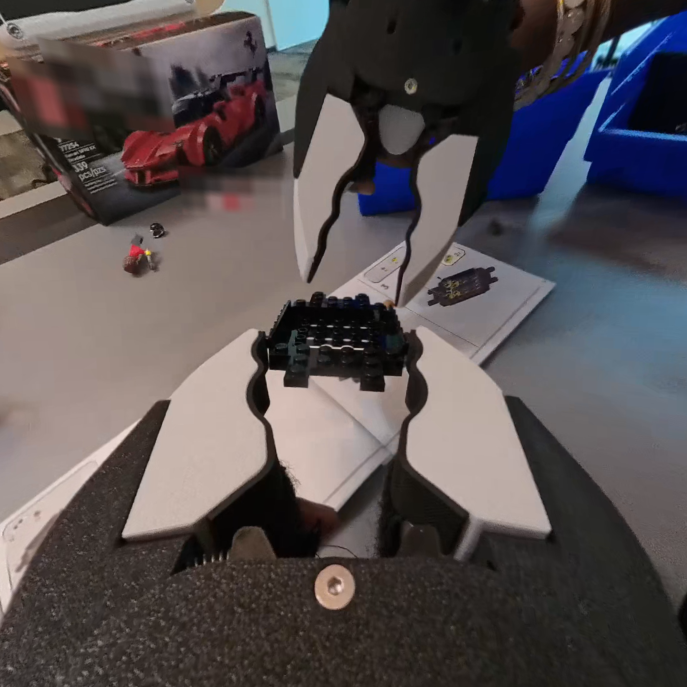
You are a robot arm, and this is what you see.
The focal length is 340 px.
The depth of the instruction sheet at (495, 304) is 257 millimeters.
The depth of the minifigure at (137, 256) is 329 millimeters.
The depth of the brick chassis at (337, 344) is 142 millimeters.
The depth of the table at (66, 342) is 273 millimeters.
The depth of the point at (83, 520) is 61 millimeters.
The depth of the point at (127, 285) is 317 millimeters.
